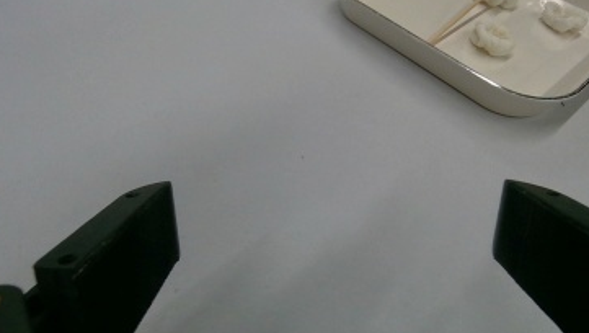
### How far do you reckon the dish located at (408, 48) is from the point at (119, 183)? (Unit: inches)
The distance is about 6.2in.

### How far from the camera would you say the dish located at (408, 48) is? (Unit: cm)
Somewhere near 19.0cm.

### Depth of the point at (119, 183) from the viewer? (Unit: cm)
Roughly 14.4cm from the viewpoint.

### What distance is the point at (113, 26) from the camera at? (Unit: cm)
Looks like 20.7cm.

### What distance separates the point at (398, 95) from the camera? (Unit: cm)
18.3cm.

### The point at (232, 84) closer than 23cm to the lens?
Yes

